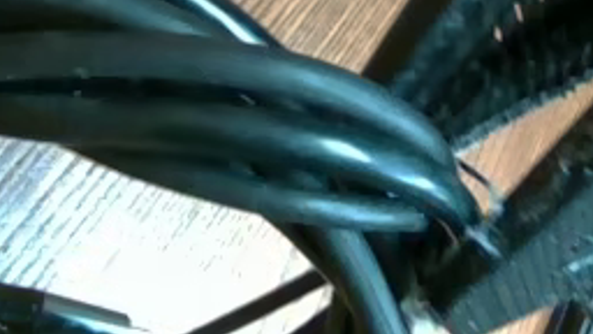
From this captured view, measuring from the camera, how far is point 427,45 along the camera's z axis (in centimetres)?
9.6

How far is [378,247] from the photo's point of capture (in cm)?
8.9

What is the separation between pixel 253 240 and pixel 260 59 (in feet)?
0.560

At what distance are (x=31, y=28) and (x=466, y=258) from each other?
0.167 ft

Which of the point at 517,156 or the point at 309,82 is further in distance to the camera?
the point at 517,156

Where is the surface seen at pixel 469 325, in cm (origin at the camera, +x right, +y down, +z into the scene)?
(2.1, 1.9, 9.0)

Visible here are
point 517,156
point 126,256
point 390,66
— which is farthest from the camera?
point 517,156

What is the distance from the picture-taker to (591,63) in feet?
0.386

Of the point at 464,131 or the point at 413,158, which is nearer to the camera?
the point at 413,158

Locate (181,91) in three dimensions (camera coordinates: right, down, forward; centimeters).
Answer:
(-1.1, -0.7, 7.5)

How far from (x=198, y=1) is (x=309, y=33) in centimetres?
17.1

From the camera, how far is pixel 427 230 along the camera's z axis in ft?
0.283

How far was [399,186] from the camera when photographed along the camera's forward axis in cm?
7.8

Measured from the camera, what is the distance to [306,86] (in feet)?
0.242

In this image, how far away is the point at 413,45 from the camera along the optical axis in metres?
0.096

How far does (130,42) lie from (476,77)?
0.057m

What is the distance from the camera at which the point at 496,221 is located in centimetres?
8.3

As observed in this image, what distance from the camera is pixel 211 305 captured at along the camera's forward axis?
231 mm

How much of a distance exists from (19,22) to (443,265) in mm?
51

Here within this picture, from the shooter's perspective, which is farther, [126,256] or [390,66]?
[126,256]

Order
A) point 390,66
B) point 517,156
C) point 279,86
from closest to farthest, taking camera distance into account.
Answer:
point 279,86 → point 390,66 → point 517,156

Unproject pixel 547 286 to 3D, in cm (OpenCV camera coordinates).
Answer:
(3.1, 1.5, 8.8)
